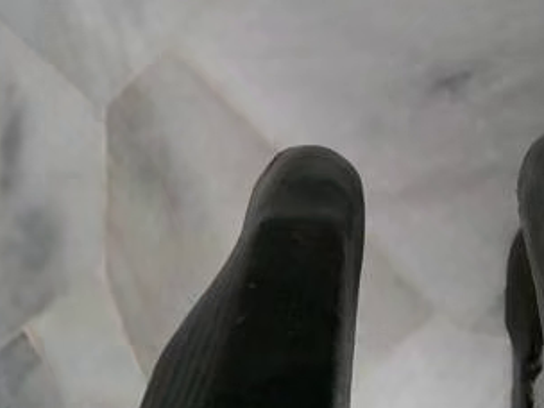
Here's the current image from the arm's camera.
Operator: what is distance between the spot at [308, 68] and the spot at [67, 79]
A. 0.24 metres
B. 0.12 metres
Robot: A
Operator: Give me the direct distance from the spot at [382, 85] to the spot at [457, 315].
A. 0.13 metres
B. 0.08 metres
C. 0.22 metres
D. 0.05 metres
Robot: C
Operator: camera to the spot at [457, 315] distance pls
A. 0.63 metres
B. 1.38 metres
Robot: A
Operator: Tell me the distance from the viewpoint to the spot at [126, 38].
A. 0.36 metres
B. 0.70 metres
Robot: B
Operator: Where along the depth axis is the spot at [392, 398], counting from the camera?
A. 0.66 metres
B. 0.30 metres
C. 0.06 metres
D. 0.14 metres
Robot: A
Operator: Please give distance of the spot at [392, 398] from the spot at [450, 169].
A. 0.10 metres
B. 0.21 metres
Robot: B
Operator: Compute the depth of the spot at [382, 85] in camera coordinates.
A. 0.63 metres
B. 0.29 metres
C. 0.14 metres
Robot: A
